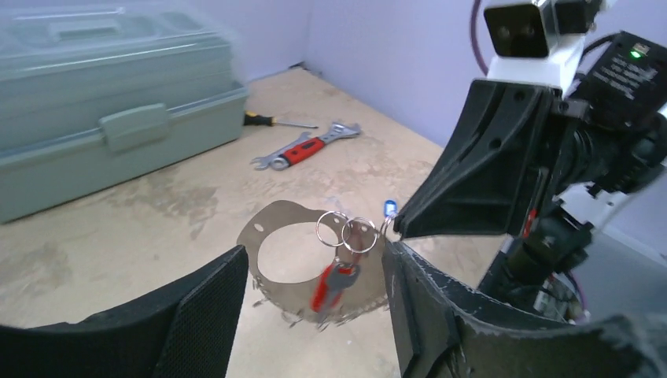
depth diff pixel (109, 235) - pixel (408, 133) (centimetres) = -35.2
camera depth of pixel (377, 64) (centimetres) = 89.3
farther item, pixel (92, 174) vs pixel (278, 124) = pixel (278, 124)
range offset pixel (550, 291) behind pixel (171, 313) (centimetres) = 45.5
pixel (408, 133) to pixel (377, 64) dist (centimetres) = 21.1
